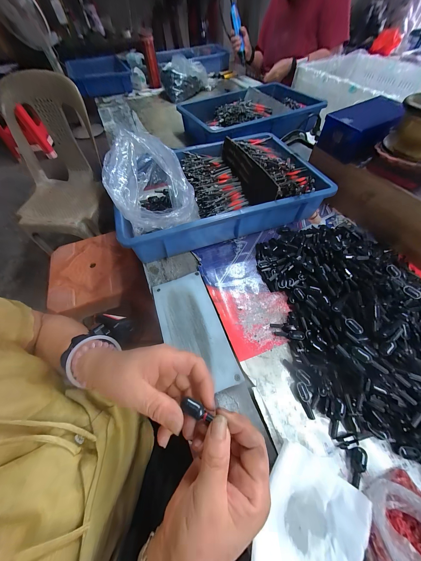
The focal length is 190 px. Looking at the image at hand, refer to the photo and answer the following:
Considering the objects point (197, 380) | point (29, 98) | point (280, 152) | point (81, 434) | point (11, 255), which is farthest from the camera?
point (11, 255)

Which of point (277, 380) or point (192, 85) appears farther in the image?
point (192, 85)

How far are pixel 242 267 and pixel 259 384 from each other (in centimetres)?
20.4

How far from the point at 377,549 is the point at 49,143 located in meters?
3.102

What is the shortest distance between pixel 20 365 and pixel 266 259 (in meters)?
0.389

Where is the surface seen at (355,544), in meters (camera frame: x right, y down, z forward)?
(0.137, 0.251, 0.182)

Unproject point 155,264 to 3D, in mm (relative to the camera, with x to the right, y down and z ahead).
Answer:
(-112, -33, 389)

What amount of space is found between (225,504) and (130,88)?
1.623m

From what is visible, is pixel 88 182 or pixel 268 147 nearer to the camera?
pixel 268 147

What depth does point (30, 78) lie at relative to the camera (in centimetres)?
79.0

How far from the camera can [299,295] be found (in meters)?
0.322

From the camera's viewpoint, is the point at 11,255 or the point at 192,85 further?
the point at 11,255

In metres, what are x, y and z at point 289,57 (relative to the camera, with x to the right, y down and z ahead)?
(0.352, -0.995, 0.855)

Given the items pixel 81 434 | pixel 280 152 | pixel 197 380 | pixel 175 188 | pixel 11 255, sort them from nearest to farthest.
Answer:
1. pixel 197 380
2. pixel 81 434
3. pixel 175 188
4. pixel 280 152
5. pixel 11 255

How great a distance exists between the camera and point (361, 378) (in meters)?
0.244

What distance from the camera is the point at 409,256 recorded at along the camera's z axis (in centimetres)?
36.7

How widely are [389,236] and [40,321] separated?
0.652 metres

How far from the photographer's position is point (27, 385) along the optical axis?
0.203 meters

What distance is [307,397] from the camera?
0.831ft

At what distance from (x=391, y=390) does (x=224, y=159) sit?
21.87 inches

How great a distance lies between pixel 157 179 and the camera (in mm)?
465

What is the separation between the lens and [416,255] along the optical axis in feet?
1.175

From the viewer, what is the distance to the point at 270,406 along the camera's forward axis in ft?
0.834
